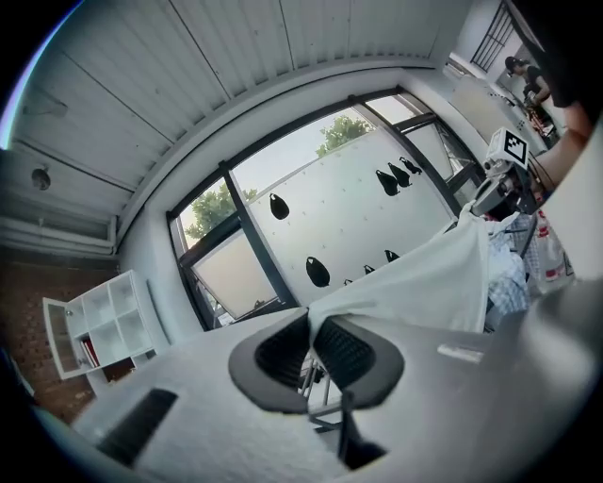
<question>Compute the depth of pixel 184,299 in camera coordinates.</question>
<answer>1.052 m.</answer>
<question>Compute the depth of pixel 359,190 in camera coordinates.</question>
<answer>1.162 m.</answer>
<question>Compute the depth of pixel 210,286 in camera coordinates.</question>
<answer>1.238 m.</answer>
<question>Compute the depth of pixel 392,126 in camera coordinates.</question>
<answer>1.127 m.</answer>
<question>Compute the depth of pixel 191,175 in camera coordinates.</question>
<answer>1.195 m.</answer>
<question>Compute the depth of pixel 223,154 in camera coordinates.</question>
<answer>1.234 m.</answer>
